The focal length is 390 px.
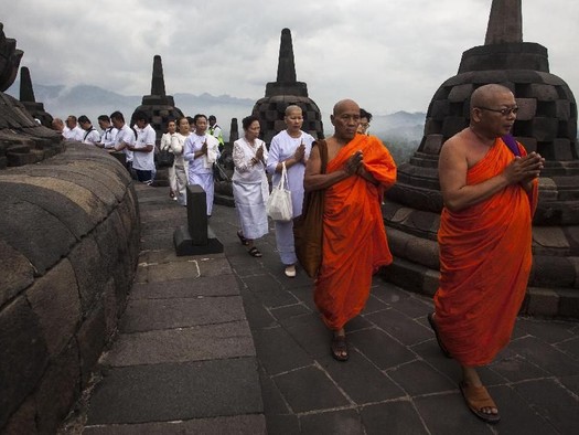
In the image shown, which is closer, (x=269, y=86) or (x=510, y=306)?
(x=510, y=306)

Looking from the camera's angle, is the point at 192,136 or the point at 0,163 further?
the point at 192,136

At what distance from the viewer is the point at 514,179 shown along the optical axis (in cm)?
242

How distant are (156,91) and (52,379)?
14.5m

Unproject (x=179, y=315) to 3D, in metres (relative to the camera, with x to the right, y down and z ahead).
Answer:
(-0.86, 0.76, 3.02)

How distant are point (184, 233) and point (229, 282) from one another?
4.83ft

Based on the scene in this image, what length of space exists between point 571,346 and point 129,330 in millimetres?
3620

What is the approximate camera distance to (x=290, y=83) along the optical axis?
1028 centimetres

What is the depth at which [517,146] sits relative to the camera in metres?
2.72

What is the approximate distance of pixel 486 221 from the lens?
8.28 feet

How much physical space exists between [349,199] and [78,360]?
213 centimetres

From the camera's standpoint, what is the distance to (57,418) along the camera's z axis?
1.80m

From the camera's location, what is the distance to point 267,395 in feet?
8.63

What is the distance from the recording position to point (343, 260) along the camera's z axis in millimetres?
3151

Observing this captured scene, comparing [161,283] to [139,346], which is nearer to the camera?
[139,346]

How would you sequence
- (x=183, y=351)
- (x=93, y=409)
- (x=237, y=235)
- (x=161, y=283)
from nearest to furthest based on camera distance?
(x=93, y=409)
(x=183, y=351)
(x=161, y=283)
(x=237, y=235)

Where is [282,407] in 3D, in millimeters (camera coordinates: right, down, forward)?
(-45, 1222, 2525)

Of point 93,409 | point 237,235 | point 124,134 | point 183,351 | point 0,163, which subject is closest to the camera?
point 93,409

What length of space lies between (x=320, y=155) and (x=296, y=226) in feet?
2.27

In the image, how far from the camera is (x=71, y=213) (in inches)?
89.3

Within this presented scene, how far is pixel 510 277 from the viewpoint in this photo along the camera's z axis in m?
2.56

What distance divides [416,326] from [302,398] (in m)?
1.50

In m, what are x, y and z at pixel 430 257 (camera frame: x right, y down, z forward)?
(1.57, 0.45, 4.42)
